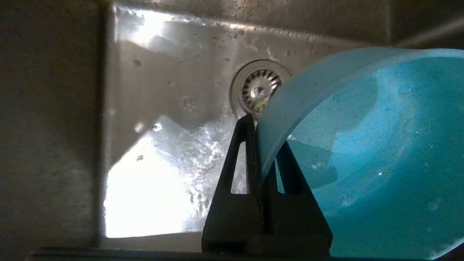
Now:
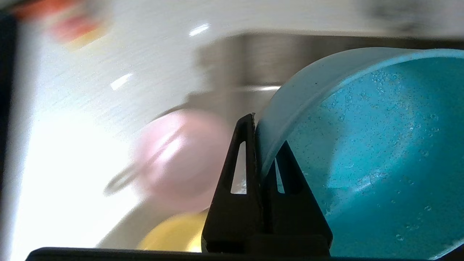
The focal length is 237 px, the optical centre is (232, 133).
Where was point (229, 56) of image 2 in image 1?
out of view
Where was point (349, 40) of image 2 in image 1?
out of view
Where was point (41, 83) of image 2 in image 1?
out of view
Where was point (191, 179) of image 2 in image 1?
out of view
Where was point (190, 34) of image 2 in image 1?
out of view
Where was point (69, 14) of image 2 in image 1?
out of view
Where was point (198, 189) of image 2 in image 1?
out of view
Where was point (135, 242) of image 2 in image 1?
out of view
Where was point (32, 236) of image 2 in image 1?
out of view
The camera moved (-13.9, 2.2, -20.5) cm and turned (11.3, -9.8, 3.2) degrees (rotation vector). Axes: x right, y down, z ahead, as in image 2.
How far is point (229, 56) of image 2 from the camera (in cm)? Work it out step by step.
In image 1: out of view, so can't triangulate
Depth ≈ 35.5 cm
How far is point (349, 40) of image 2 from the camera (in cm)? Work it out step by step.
In image 1: out of view, so can't triangulate
Depth ≈ 38.7 cm
